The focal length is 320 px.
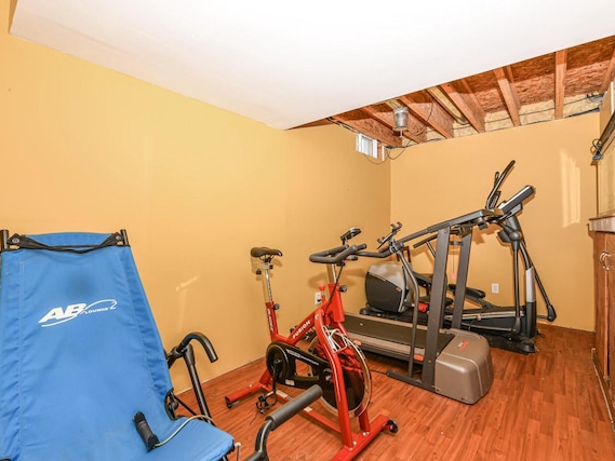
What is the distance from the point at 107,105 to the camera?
6.58 ft

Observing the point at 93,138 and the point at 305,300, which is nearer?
the point at 93,138

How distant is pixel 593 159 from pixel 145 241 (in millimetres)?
4404

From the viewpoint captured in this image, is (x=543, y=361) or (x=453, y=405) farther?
(x=543, y=361)

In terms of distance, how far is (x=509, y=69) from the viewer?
2748 mm

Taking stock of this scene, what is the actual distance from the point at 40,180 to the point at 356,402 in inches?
86.1

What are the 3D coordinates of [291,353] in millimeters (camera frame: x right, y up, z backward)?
(-101, -779, -1998)

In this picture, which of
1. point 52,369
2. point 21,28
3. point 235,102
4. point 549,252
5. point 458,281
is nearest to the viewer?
point 52,369

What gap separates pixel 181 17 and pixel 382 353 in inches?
109

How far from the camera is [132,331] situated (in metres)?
1.55

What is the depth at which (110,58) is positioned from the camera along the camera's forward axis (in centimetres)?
188

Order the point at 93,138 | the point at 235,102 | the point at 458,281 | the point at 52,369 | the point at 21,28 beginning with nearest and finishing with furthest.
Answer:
the point at 52,369 < the point at 21,28 < the point at 93,138 < the point at 235,102 < the point at 458,281

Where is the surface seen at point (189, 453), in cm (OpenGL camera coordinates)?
(-44, -83, -118)

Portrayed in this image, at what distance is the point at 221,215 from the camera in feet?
8.57

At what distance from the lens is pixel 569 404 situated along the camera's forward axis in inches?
85.0

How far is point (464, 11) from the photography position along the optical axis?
1.41 metres

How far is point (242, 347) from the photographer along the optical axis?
2.78 m

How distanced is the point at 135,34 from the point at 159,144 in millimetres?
766

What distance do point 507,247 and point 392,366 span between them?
2337 mm

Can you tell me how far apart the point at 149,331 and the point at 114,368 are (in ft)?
0.66

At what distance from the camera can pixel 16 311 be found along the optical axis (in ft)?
4.29

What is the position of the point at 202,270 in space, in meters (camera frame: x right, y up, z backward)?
(-0.82, -0.31, -2.49)

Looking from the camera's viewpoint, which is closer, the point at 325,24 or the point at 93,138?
the point at 325,24
